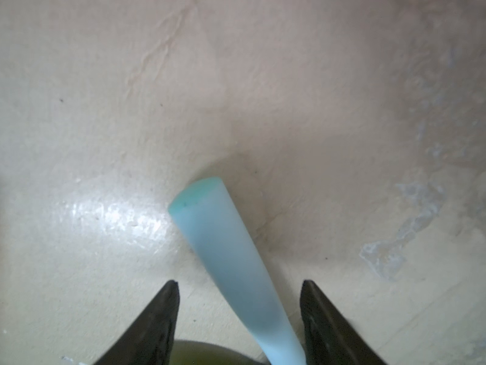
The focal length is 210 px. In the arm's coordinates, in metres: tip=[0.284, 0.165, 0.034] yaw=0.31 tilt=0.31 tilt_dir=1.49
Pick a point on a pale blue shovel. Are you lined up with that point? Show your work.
Pale blue shovel: at (220, 240)
Going straight down, the gripper lands at: (241, 297)
Error right in the image ≈ -0.009 m
Error up in the image ≈ 0.028 m
Image right, in the arm's axes = (cos(yaw), sin(yaw)) = (cos(0.31), sin(0.31)) = (0.952, 0.305)
Image up, in the arm's axes = (-sin(yaw), cos(yaw)) = (-0.305, 0.952)
Move = error right · image right + error up · image up = -0.009 · (0.952, 0.305) + 0.028 · (-0.305, 0.952) = (-0.017, 0.024) m
Target = tip + move = (0.284, 0.165) + (-0.017, 0.024) = (0.267, 0.189) m
Distance to move = √((-0.017)² + 0.024²) = 0.029 m
Lined up (within 0.02 m)? 0.029 ≥ 0.02, so no
